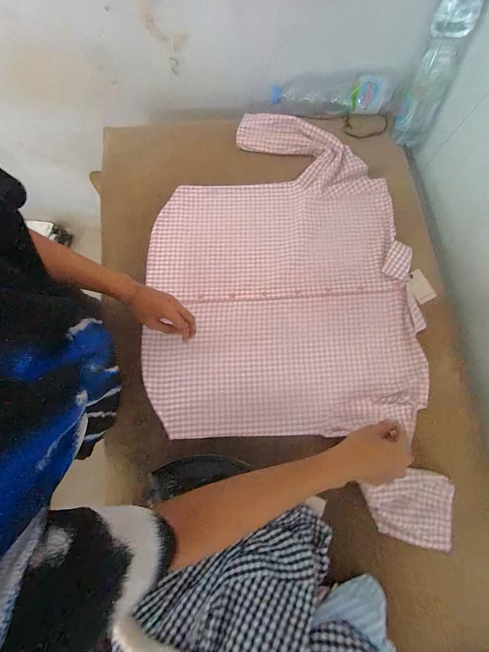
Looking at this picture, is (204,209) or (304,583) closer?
(304,583)

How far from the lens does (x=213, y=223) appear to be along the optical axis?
2.219ft

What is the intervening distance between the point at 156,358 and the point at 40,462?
325 millimetres

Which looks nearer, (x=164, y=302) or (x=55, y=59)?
(x=164, y=302)

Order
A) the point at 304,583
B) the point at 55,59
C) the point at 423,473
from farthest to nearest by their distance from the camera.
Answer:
1. the point at 55,59
2. the point at 423,473
3. the point at 304,583

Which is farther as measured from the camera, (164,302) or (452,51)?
(452,51)

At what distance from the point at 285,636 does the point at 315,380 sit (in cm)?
40.0

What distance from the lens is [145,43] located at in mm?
658

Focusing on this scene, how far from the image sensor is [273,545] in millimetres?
475

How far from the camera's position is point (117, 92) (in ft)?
2.575

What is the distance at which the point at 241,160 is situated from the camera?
72.6cm

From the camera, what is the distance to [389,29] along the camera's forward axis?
65.8cm

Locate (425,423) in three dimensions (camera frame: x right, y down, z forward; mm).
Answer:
(387, 209, 567)

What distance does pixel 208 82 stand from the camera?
0.750m

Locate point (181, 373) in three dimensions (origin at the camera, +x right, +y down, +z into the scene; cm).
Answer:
(-14.1, 10.6, 59.6)

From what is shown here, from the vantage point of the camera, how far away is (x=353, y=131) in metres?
0.741

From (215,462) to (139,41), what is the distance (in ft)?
3.333

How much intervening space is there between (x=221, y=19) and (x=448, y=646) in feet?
4.496

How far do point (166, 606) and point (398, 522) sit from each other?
449 millimetres

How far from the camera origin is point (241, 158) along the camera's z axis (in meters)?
0.727

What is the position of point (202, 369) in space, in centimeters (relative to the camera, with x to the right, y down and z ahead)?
(-9.4, 9.8, 59.6)

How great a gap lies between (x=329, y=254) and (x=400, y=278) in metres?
0.173

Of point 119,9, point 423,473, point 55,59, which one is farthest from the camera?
point 55,59
